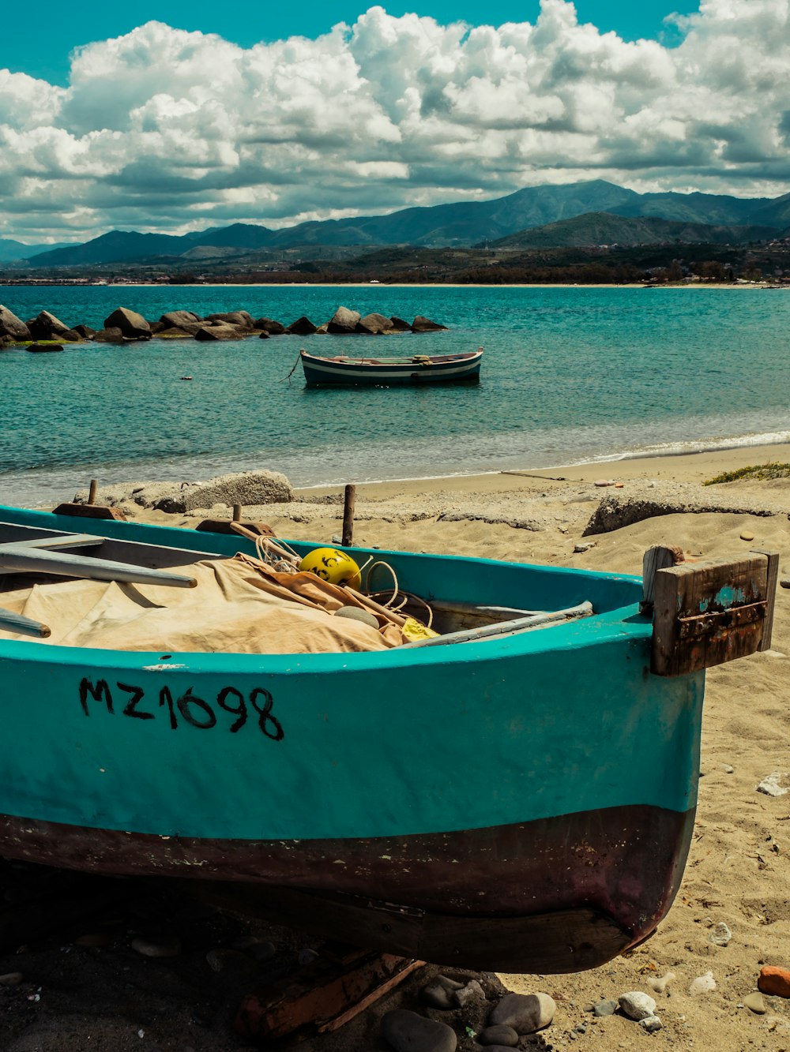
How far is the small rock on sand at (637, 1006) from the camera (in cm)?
305.1
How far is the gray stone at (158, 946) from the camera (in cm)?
332.6
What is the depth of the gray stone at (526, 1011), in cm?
305.3
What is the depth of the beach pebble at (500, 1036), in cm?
294.7
